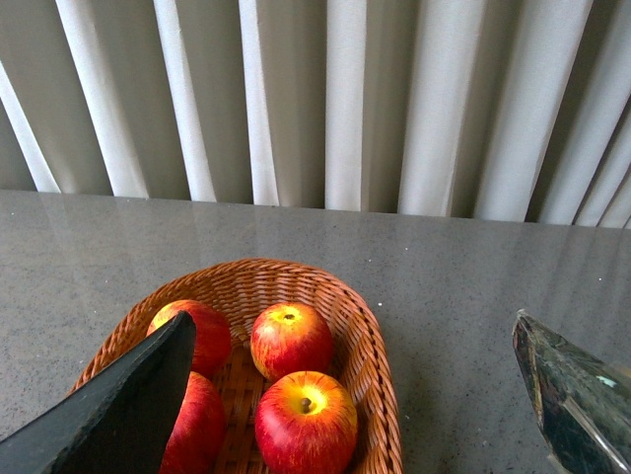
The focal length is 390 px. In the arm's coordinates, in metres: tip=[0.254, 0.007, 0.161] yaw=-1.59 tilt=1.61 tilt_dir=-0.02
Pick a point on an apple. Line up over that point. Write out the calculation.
Apple: at (306, 417)
Where the gripper would land: below the image
Gap right in the image ≈ -0.012 m
Gap up in the image ≈ 0.092 m
Image right, in the arm's axes = (cos(yaw), sin(yaw)) = (cos(-1.59), sin(-1.59)) = (-0.019, -1.000)
Image up, in the arm's axes = (-sin(yaw), cos(yaw)) = (1.000, -0.019)
Move = gap right * image right + gap up * image up = -0.012 * (-0.019, -1.000) + 0.092 * (1.000, -0.019) = (0.092, 0.010) m
New position = tip + move = (0.254, 0.007) + (0.092, 0.010) = (0.346, 0.017) m
Distance to move = sqrt(0.092^2 + 0.010^2) = 0.093 m
Lined up to begin with (within 0.02 m)? 0.093 >= 0.02, so no
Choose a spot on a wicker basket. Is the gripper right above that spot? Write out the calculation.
Wicker basket: at (242, 286)
Where the gripper would land: below the image
Gap right in the image ≈ -0.083 m
Gap up in the image ≈ 0.274 m
Image right, in the arm's axes = (cos(yaw), sin(yaw)) = (cos(-1.59), sin(-1.59)) = (-0.019, -1.000)
Image up, in the arm's axes = (-sin(yaw), cos(yaw)) = (1.000, -0.019)
Move = gap right * image right + gap up * image up = -0.083 * (-0.019, -1.000) + 0.274 * (1.000, -0.019) = (0.276, 0.078) m
New position = tip + move = (0.254, 0.007) + (0.276, 0.078) = (0.530, 0.085) m
Distance to move = sqrt(0.276^2 + 0.078^2) = 0.287 m
Lined up (within 0.02 m)? 0.287 >= 0.02, so no
